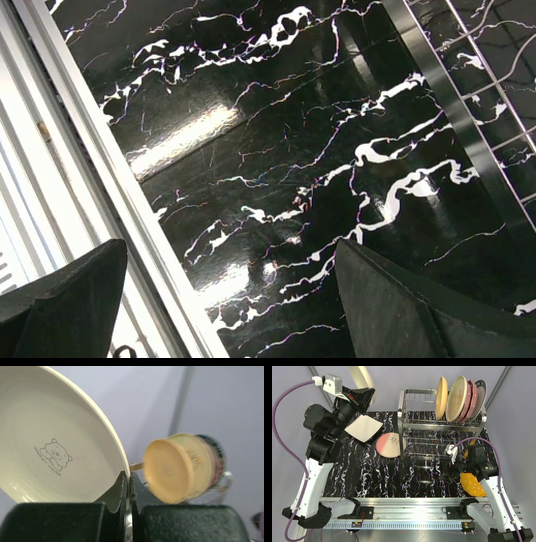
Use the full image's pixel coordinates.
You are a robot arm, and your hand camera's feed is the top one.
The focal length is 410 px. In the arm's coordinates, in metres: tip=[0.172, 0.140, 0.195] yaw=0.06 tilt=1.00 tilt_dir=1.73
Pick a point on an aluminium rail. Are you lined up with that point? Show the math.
Aluminium rail: pixel (35, 151)
Going straight down, the gripper lands at: (268, 247)
Gap right in the image ≈ -0.217 m
Gap up in the image ≈ 0.091 m
Image right, in the arm's axes = (cos(yaw), sin(yaw)) = (cos(0.06), sin(0.06)) = (0.998, 0.060)
Image up, in the arm's axes = (-sin(yaw), cos(yaw)) = (-0.060, 0.998)
Move = gap right × image right + gap up × image up = -0.217 × (0.998, 0.060) + 0.091 × (-0.060, 0.998) = (-0.222, 0.078) m
Target = tip + move = (0.172, 0.140) + (-0.222, 0.078) = (-0.050, 0.218) m
Distance to move = √((-0.222)² + 0.078²) = 0.235 m
Lined up (within 0.02 m)? 0.235 ≥ 0.02, so no
